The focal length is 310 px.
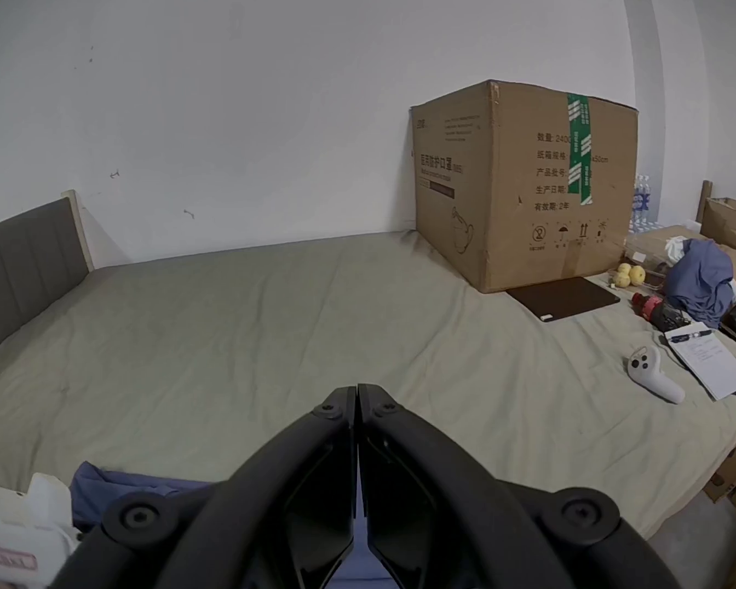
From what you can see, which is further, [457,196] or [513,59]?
[513,59]

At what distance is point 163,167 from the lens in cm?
98.3

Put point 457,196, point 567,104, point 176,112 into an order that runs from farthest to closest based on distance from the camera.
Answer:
point 176,112
point 457,196
point 567,104

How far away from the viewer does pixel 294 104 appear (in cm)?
97.4

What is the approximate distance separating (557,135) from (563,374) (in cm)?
52.3

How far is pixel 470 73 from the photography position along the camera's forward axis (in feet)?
3.275

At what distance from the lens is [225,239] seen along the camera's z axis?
1.160 m

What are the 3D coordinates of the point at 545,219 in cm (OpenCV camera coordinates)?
(43.4, -17.1, 66.3)

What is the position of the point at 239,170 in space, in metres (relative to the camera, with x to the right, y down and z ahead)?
(-0.493, -0.460, 1.051)

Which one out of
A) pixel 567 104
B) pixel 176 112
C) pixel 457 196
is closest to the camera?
pixel 567 104

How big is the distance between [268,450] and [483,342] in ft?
1.799

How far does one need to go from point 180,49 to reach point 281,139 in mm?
571

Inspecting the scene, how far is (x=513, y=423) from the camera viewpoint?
1.279 ft

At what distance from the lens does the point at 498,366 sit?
0.496m

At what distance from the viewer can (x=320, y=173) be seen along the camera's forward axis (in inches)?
43.72

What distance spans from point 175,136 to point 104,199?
44.5 cm

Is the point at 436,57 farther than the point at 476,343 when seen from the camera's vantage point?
Yes

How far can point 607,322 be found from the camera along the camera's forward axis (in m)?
0.552

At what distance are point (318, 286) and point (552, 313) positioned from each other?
57.9 centimetres

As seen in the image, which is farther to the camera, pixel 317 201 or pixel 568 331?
pixel 317 201

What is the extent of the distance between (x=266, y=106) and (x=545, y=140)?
93.9 cm

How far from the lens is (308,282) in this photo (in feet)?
2.762

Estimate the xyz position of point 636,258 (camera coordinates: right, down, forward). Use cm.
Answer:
(82.1, -7.8, 71.7)
